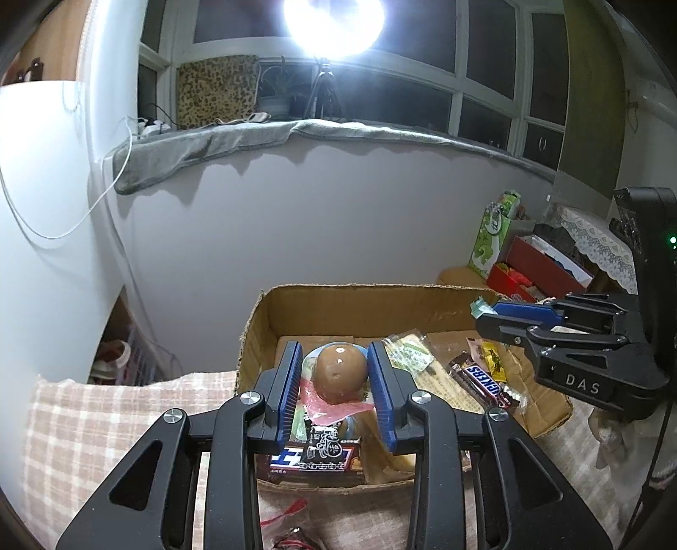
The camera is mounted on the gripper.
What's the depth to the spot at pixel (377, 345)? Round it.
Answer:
~11 centimeters.
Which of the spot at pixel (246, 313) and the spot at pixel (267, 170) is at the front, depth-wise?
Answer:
The spot at pixel (267, 170).
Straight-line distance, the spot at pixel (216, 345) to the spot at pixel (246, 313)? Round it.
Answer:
~16 centimeters.
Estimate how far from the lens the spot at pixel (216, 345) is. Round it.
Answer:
~72 centimeters.
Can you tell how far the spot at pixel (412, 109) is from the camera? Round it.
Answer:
~121 centimeters.
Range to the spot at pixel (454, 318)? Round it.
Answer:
~27 centimeters.
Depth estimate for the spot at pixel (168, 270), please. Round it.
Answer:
~55 centimeters.
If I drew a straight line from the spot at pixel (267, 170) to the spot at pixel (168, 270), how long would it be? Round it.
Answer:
~34 centimeters.
